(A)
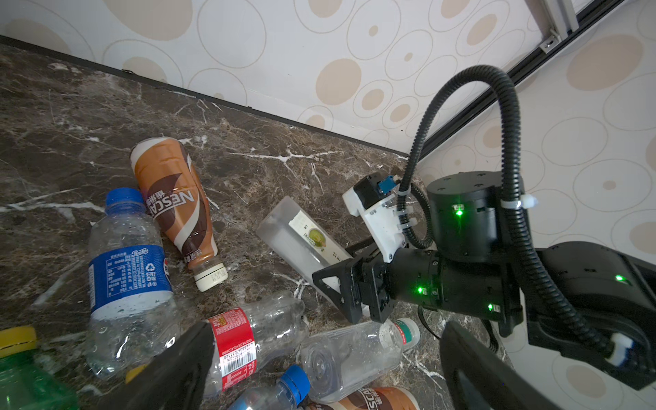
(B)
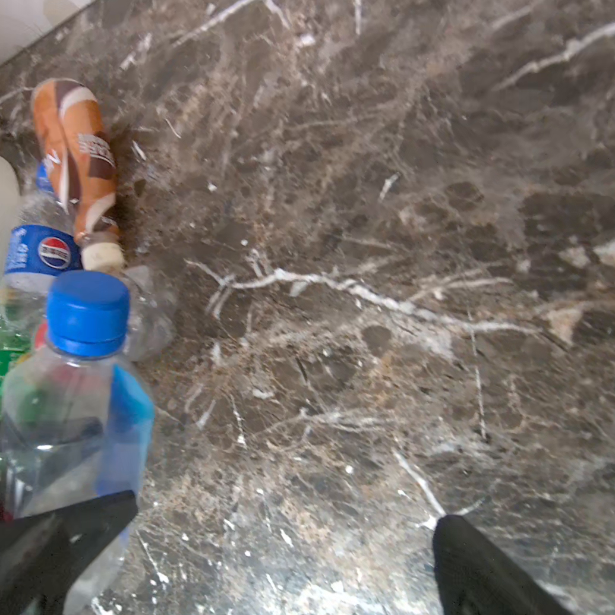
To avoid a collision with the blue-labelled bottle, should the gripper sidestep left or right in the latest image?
right
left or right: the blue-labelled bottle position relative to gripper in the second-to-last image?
left
